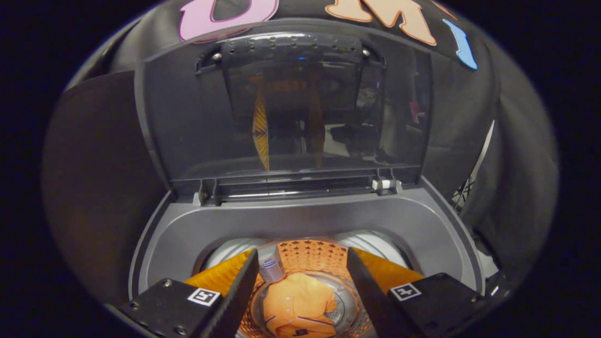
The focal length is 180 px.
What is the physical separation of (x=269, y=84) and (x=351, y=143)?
0.408ft

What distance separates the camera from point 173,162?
18.9 cm

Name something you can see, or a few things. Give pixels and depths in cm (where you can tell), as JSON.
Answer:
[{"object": "washing machine", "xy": [306, 219], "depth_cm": 19.4}, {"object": "drum", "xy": [308, 254]}]

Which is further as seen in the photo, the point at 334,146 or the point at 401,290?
the point at 334,146

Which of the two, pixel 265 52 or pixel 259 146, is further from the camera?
pixel 259 146

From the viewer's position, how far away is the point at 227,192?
0.660 feet

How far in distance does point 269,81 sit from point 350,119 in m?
0.102

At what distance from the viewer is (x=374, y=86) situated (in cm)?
17.1

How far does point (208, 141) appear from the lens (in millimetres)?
187

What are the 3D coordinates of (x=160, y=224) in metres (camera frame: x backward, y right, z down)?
(-0.145, -0.160, 0.067)

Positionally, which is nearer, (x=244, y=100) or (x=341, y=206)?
(x=244, y=100)

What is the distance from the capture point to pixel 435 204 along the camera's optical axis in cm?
16.8

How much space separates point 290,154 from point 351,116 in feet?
0.291

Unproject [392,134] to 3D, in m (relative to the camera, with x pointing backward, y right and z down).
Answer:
(-0.203, 0.118, -0.053)

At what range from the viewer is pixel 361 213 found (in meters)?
0.198

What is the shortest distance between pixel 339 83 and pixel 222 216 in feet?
0.691

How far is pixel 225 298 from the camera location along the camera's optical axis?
0.062 metres

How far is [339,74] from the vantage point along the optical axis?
0.161 m
